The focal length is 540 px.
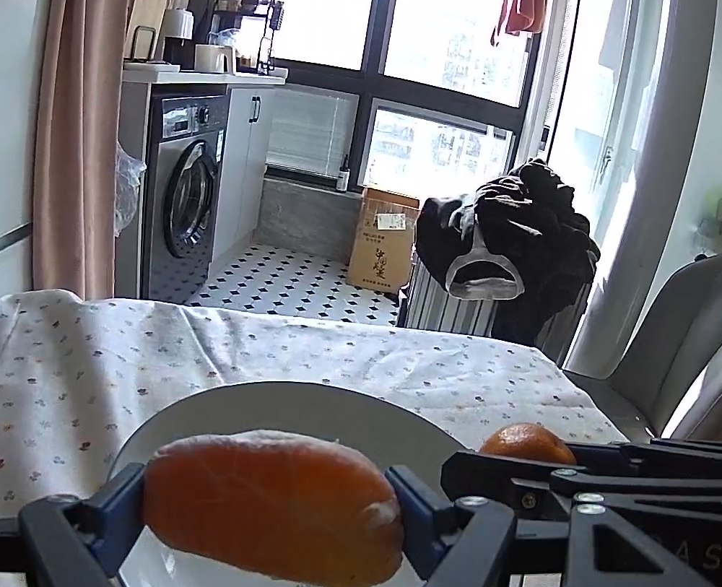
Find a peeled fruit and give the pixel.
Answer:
(276, 507)

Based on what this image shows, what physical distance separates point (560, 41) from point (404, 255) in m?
1.255

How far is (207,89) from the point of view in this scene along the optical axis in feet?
5.845

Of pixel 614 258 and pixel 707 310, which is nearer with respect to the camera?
pixel 707 310

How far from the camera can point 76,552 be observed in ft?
0.222

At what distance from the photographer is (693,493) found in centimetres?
11.9

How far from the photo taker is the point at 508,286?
3.945 ft

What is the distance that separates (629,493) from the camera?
0.414 feet

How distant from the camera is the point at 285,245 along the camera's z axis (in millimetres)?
2873

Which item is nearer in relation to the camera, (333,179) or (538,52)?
(538,52)

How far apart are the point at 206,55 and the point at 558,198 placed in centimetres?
134.0

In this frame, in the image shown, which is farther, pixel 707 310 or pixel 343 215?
pixel 343 215

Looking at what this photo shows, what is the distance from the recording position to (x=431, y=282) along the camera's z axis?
130.0 cm

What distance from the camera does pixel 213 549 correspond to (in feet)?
0.370

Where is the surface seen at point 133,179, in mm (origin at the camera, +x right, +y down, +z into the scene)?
(-617, -328, 1371)

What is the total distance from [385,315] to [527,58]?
1.466 metres

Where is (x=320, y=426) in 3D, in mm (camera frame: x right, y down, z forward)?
(-24, 81, 320)

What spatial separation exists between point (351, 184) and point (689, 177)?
1.935 m
